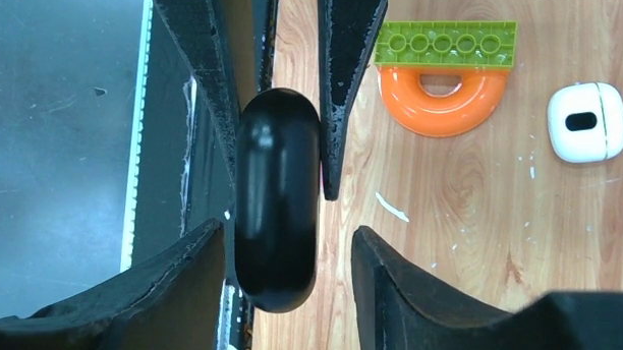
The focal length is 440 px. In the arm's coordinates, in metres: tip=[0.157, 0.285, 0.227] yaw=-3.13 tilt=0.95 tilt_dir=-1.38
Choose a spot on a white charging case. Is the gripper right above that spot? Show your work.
White charging case: at (585, 107)
Going straight down, the gripper lands at: (286, 231)
Error right in the picture ≈ 0.154 m
Error up in the picture ≈ 0.072 m
Picture right, in the arm's axes = (cos(yaw), sin(yaw)) = (cos(-3.13), sin(-3.13)) = (-1.000, -0.012)
Picture up, in the arm's axes = (-sin(yaw), cos(yaw)) = (0.012, -1.000)
Move = error right × picture right + error up × picture up = 0.154 × (-1.000, -0.012) + 0.072 × (0.012, -1.000) = (-0.153, -0.074) m
New position = tip + move = (0.157, 0.285) + (-0.153, -0.074) = (0.004, 0.211) m
Length of the move = √((-0.153)² + (-0.074)²) = 0.170 m
Lined up (within 0.02 m)? 0.170 ≥ 0.02, so no
